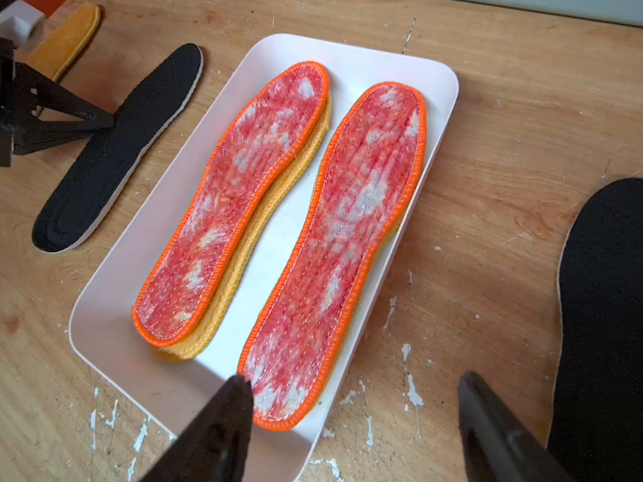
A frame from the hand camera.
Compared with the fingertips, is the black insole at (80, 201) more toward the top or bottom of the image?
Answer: top
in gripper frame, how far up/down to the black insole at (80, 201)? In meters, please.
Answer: 0.049 down
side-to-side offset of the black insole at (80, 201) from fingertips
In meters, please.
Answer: 0.263 to the left
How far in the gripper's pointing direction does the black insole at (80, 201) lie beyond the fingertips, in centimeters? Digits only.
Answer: 21.5
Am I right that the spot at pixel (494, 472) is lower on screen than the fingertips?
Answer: yes
